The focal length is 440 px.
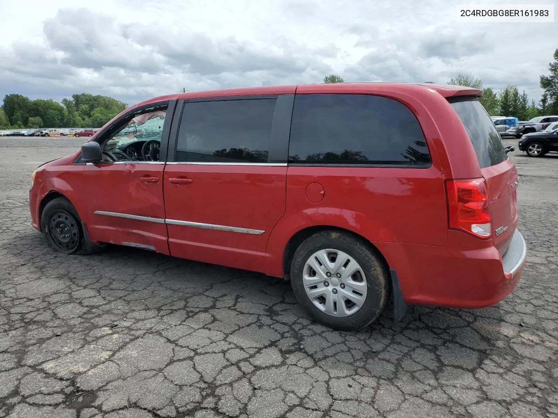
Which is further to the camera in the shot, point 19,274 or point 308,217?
point 19,274

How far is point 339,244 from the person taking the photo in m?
3.10

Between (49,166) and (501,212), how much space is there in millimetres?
4645

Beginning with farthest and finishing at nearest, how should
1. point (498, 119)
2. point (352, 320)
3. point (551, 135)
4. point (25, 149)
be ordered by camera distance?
1. point (498, 119)
2. point (25, 149)
3. point (551, 135)
4. point (352, 320)

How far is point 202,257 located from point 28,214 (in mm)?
4734

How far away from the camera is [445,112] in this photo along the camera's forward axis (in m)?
2.86

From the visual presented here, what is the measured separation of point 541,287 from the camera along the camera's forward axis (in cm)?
406

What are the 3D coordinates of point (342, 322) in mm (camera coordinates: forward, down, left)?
(3195, 821, -459)

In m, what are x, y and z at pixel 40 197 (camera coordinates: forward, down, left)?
(5.13, -0.13, 2.77)

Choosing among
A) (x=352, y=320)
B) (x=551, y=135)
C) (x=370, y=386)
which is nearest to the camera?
(x=370, y=386)

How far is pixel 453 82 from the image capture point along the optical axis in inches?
3137

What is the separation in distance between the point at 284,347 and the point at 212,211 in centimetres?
131

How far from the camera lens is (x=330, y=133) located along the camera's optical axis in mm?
3205

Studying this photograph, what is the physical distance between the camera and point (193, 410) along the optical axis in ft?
7.80

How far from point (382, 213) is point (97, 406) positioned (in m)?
2.04

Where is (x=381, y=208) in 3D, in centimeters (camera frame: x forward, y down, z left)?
(293, 0, -68)

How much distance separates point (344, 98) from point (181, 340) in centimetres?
208

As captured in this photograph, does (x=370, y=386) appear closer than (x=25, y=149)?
Yes

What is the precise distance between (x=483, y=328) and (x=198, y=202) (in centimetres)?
247

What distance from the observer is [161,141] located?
13.4 ft

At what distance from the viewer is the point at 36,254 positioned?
200 inches

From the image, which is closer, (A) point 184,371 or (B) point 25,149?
(A) point 184,371

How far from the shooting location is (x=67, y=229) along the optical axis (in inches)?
195
